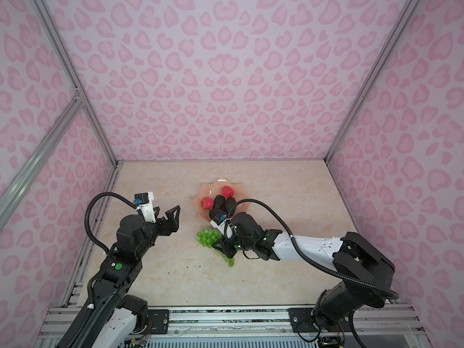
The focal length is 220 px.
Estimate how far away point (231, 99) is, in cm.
99.8
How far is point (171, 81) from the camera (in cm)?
94.4
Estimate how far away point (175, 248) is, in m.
0.919
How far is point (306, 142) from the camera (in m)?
1.184
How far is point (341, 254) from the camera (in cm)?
46.6
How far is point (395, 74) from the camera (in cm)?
82.2
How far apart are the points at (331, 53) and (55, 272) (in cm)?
131.8
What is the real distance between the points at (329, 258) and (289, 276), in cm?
41.8
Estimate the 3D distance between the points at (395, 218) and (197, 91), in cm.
92.8
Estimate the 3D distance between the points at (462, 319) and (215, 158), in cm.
105.6
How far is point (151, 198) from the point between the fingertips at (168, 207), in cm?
10.5
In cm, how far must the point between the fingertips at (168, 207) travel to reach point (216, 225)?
17.7
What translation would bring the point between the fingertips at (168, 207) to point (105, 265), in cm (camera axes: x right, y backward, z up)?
-11.1, 21.6, -11.1
